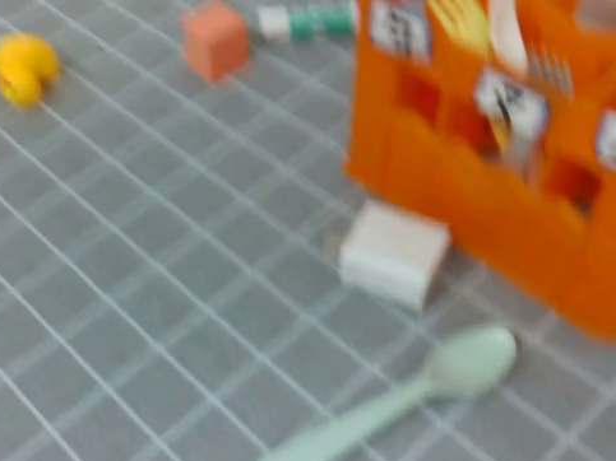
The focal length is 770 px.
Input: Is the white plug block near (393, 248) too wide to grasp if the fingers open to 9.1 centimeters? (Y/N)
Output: N
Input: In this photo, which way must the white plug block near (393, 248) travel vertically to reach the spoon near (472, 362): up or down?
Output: down
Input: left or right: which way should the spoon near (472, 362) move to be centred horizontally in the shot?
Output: left
